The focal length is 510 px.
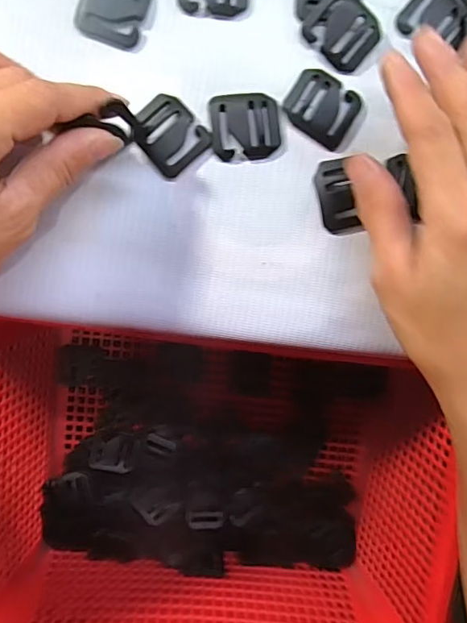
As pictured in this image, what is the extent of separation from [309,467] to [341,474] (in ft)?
0.09

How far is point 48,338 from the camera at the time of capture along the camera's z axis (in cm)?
37.0

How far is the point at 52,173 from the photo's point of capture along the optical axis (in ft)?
0.68

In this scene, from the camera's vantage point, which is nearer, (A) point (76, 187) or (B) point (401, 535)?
(A) point (76, 187)

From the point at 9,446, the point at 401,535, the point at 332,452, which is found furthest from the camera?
the point at 332,452

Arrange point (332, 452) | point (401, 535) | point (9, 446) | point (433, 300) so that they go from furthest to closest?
1. point (332, 452)
2. point (401, 535)
3. point (9, 446)
4. point (433, 300)

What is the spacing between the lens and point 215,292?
256 mm

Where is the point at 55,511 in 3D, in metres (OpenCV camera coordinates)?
(-0.132, 0.148, 0.387)

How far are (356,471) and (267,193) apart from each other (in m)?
0.26

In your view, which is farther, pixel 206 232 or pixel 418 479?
pixel 418 479

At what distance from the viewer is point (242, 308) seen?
0.26 metres

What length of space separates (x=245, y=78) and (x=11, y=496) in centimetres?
30.1

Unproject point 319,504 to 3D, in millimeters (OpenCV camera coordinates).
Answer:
(69, 155, 416)

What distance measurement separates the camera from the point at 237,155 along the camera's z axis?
25.1cm

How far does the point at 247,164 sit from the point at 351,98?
2.46 inches

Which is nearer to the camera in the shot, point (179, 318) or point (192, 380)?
point (179, 318)

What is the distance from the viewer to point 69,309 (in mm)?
249

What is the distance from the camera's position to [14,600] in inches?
14.06

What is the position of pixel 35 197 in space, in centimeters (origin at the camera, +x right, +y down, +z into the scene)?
(-8.1, -4.6, 20.6)

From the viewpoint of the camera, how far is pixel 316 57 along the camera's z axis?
25.1 cm

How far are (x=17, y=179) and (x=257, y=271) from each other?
11.7 centimetres

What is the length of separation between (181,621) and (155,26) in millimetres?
366

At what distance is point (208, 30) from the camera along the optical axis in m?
0.25
